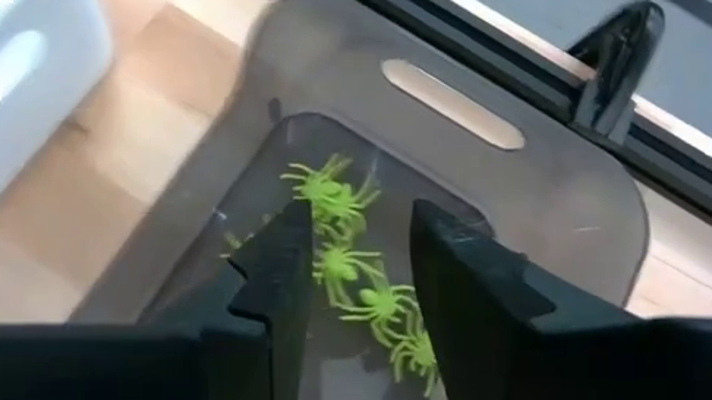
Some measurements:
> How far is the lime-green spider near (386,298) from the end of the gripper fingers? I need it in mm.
103
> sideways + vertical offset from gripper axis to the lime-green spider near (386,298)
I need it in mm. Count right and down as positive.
(14, 74)
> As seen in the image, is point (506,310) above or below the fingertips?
below
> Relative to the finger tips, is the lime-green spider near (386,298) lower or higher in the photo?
lower
